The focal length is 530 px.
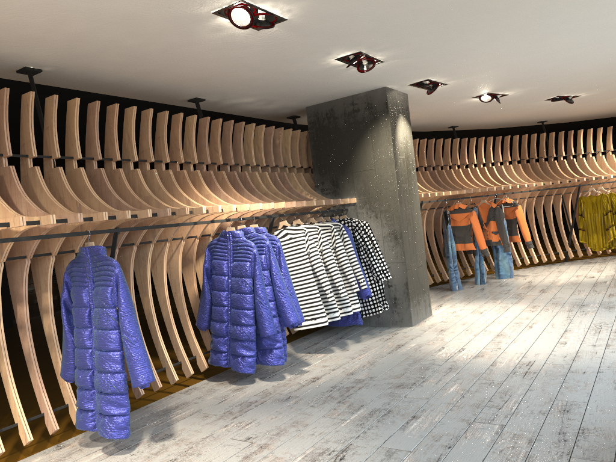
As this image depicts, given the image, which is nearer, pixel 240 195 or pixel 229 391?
pixel 229 391

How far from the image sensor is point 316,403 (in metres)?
3.93

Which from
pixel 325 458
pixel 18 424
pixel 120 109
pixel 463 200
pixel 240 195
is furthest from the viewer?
pixel 463 200

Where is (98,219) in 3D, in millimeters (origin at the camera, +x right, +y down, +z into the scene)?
(-1391, -17, 3539)

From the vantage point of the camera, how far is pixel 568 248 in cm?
1017

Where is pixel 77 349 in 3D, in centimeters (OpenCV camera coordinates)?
(-154, 85, 357)

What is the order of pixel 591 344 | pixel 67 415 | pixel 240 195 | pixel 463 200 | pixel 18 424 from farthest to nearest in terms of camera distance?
pixel 463 200 → pixel 240 195 → pixel 591 344 → pixel 67 415 → pixel 18 424

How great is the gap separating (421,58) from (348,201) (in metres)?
1.85

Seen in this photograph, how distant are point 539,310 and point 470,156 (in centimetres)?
422

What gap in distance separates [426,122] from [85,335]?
697cm

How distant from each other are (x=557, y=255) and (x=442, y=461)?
9.88 m

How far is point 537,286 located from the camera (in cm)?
787

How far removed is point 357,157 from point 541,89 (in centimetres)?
299

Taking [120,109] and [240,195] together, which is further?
[120,109]

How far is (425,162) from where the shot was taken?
9.13 meters

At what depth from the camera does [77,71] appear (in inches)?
172

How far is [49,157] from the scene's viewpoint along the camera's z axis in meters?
4.09

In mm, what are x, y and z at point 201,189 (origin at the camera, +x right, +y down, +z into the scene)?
(-1048, -316, 5266)

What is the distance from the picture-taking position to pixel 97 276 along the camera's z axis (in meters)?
3.46

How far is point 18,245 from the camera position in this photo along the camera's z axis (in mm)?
3757

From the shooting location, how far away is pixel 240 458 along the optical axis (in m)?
3.13

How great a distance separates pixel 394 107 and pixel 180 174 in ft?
8.77

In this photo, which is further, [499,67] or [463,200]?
[463,200]
